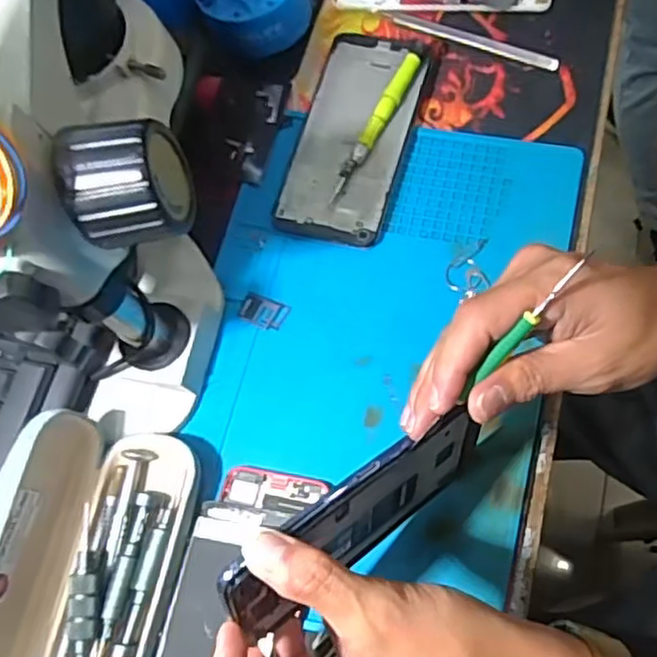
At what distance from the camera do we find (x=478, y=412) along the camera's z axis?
0.275 m

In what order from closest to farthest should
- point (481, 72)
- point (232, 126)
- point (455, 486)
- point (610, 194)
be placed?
1. point (455, 486)
2. point (481, 72)
3. point (232, 126)
4. point (610, 194)

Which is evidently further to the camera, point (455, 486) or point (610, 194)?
point (610, 194)

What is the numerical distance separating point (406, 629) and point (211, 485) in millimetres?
190

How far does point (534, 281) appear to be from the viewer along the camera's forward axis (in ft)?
0.890

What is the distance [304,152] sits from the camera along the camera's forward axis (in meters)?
0.490

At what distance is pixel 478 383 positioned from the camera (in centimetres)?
27.8

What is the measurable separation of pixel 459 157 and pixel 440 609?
0.320 m

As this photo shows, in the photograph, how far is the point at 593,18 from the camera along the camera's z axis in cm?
49.4

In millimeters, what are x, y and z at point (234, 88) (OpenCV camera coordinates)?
(-61, -180, 561)

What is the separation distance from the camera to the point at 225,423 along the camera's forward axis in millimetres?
434

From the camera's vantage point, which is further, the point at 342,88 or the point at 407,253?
the point at 342,88

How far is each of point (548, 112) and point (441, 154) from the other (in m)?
0.084

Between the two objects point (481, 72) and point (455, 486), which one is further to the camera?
point (481, 72)

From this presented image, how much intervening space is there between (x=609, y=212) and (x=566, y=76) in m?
0.816

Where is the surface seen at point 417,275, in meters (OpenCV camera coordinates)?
(0.064, -0.034, 0.445)

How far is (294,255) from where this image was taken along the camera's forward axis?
0.472 meters

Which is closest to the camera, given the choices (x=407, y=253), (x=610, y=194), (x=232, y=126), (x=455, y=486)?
(x=455, y=486)

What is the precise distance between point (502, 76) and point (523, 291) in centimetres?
28.3

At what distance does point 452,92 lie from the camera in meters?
0.496

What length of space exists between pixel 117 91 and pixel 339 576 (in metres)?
0.290

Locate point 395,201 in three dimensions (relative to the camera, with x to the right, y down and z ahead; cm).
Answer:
(5.1, -8.4, 46.5)

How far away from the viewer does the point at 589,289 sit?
0.267 metres
